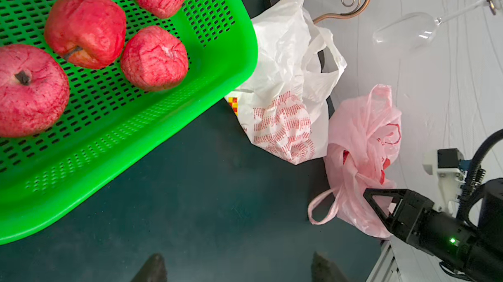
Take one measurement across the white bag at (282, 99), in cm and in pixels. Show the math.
True size ≈ 24.4 cm
Edges: (270, 152), (303, 9)
Size in pixels = √((303 − 270)² + (152 − 9)²) = 147 px
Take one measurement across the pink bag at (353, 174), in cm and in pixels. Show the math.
True size ≈ 22.2 cm
Edges: (348, 222), (363, 96)
Size in pixels = √((363 − 348)² + (222 − 96)²) = 127 px
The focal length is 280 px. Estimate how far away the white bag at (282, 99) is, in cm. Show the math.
Depth = focal length × true size / size in pixels = 280 × 24.4 / 147 = 46.5 cm
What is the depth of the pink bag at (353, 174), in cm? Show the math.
Depth = focal length × true size / size in pixels = 280 × 22.2 / 127 = 48.9 cm
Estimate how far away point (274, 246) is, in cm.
45.0
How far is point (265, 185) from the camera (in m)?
0.470
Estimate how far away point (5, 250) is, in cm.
23.6
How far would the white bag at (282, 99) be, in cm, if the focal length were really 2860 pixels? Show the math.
Depth = focal length × true size / size in pixels = 2860 × 24.4 / 147 = 474.7 cm
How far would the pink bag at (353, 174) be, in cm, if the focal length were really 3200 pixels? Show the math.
Depth = focal length × true size / size in pixels = 3200 × 22.2 / 127 = 559.4 cm
